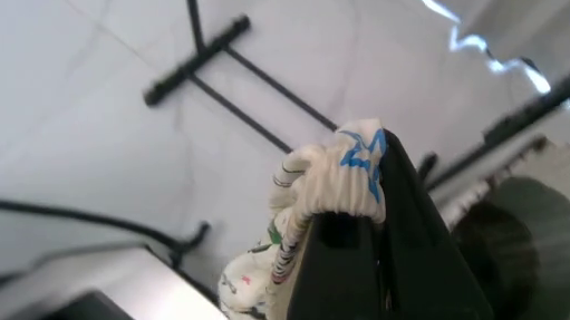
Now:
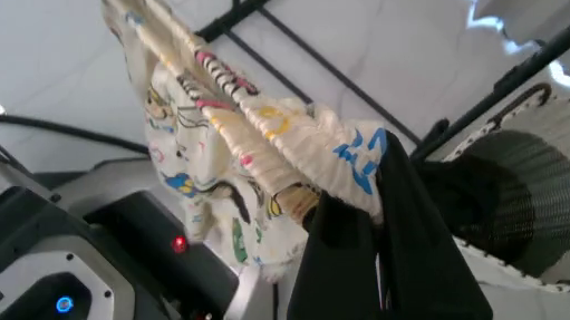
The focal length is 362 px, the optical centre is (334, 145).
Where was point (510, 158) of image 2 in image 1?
[506, 199]
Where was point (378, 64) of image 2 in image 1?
[358, 97]
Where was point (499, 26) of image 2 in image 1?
[482, 45]
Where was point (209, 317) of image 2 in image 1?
out of view
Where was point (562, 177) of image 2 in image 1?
[564, 218]
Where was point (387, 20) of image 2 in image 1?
[365, 49]
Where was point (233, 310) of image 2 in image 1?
out of view
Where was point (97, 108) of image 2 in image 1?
[50, 177]
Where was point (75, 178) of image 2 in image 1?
[11, 281]
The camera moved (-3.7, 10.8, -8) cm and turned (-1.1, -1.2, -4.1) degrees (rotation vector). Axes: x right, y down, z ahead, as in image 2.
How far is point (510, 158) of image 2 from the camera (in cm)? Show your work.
Match in image 1: (506, 199)
Lens distortion: small
Without the rotation = (506, 199) rotated by (1.1, 1.2, 4.1) degrees = (511, 205)
Disparity in y = 205 - 158 = 47 px
Pixels from centre = 205 - 145 = 60 px
Depth = (focal length × move down - pixels from centre × move ahead) / disparity = (362 × 10.8 - 60 × (-8)) / 47 = (3909.6 - (-480)) / 47 = 4389.6 / 47 = 93.4 cm
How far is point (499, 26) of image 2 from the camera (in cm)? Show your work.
Match in image 1: (482, 45)
Lens distortion: small
Without the rotation = (482, 45) rotated by (1.1, 1.2, 4.1) degrees = (499, 48)
Disparity in y = 48 - 26 = 22 px
Pixels from centre = 48 - 145 = -97 px
Depth = (focal length × move down - pixels from centre × move ahead) / disparity = (362 × 10.8 - (-97) × (-8)) / 22 = (3909.6 - 776) / 22 = 3133.6 / 22 = 142.4 cm
